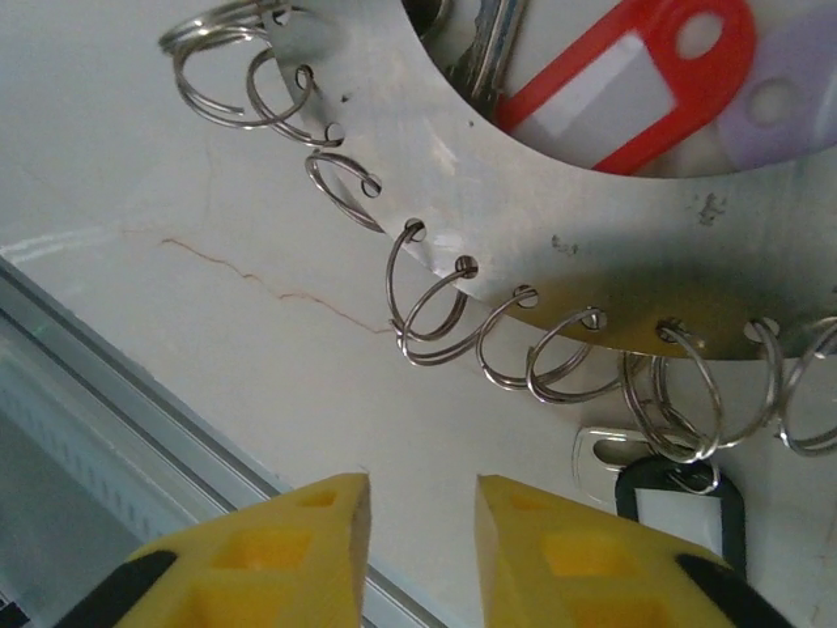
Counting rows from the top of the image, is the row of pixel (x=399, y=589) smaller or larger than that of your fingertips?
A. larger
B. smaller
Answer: A.
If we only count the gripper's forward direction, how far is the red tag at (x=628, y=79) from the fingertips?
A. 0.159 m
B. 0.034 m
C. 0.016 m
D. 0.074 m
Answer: C.
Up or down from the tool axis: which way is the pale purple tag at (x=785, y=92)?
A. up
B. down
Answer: A.
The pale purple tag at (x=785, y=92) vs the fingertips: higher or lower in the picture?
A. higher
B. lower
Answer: A.
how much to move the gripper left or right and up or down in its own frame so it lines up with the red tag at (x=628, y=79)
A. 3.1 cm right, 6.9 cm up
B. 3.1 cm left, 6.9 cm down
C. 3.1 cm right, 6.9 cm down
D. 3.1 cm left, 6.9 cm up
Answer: A.
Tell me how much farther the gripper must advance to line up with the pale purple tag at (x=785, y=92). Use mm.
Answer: 6 mm
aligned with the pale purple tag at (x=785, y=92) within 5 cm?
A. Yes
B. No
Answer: B.
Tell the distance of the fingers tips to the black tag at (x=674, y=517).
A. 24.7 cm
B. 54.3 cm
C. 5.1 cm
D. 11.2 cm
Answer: C.
